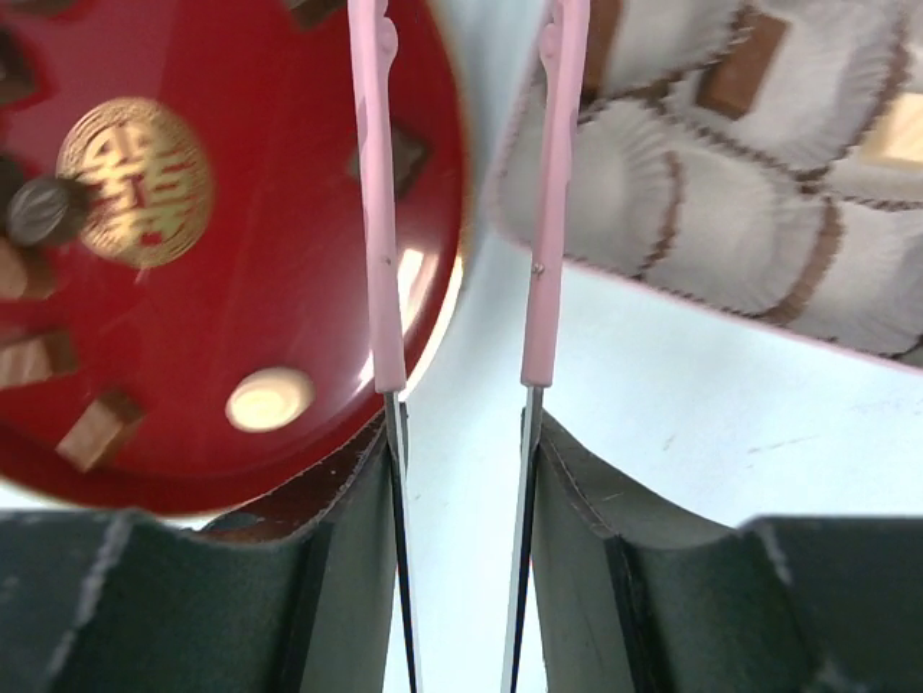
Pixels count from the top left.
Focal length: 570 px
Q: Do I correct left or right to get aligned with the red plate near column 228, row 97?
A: left
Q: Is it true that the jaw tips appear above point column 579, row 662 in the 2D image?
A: yes
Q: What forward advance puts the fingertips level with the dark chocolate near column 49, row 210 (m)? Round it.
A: 0.12
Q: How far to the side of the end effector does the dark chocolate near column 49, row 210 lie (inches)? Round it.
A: 7 left
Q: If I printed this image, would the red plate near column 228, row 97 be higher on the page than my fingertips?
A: yes
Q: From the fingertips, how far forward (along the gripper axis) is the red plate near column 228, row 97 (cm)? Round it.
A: 15
